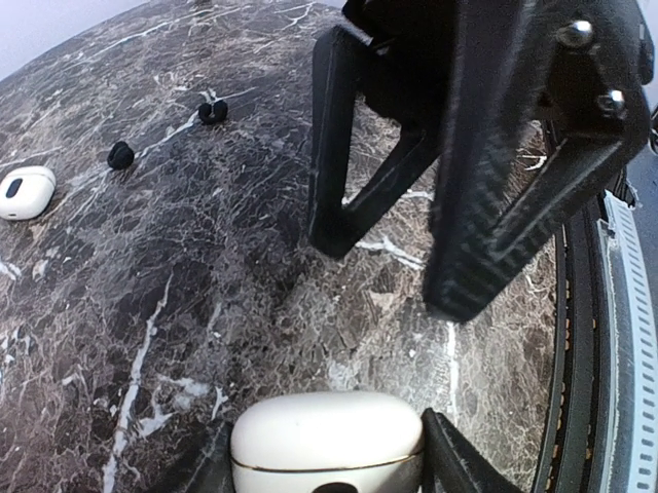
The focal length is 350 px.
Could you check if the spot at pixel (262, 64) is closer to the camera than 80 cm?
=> yes
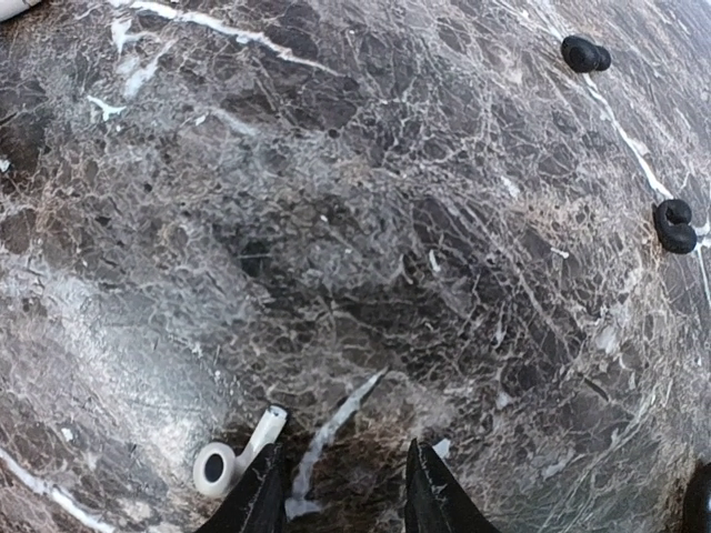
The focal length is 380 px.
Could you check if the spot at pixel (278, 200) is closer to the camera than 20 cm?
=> yes
